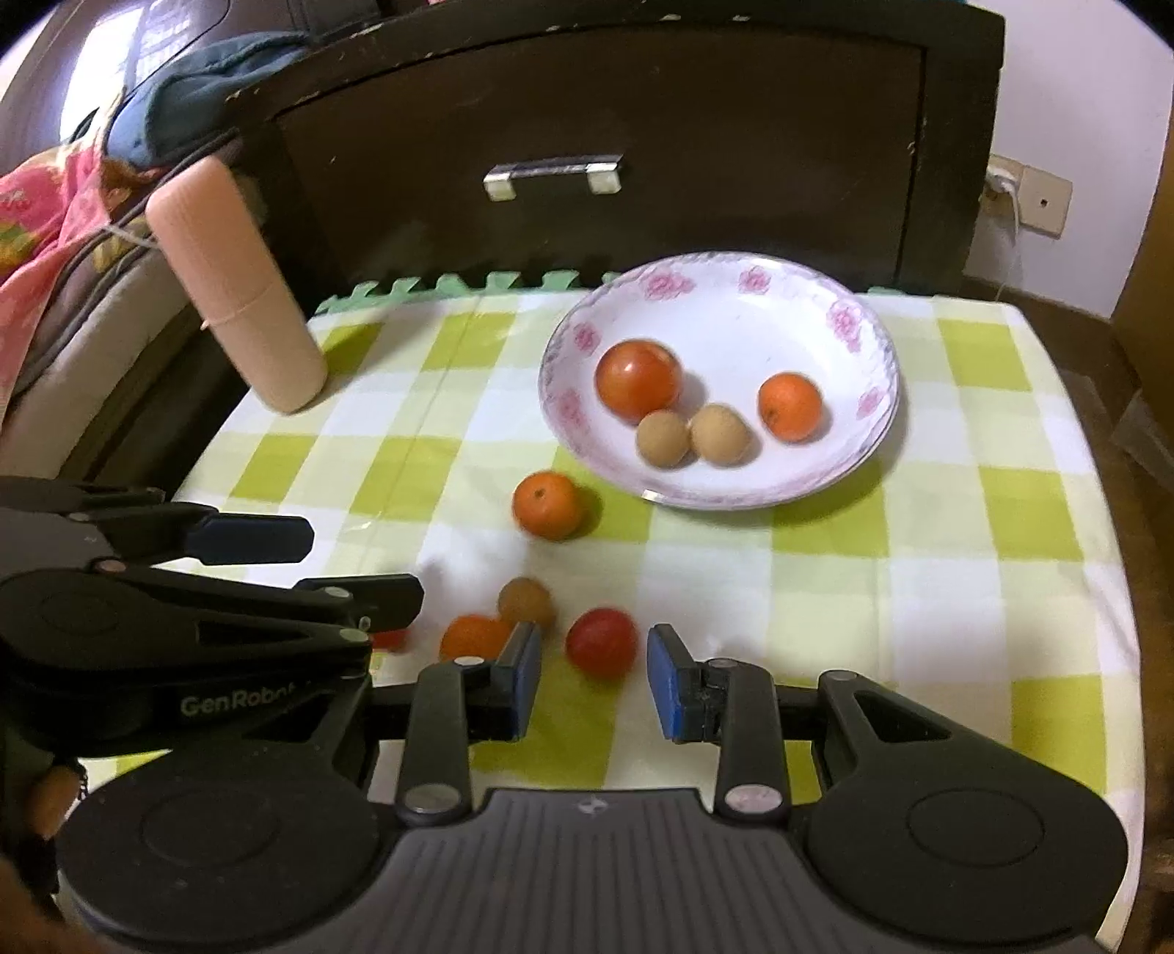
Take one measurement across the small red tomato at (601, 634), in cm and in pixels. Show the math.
True span ≈ 2.8 cm
Endpoints: (601, 608), (601, 678)
Apparent span = 678 - 608 = 70 px
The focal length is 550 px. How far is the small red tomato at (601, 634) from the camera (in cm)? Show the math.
Depth = focal length * true span / apparent span = 550 * 2.8 / 70 = 22.0 cm
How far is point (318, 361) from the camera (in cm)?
34.6
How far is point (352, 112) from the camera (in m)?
0.29
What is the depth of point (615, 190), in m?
0.30
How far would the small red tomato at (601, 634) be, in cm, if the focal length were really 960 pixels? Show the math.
Depth = focal length * true span / apparent span = 960 * 2.8 / 70 = 38.4 cm
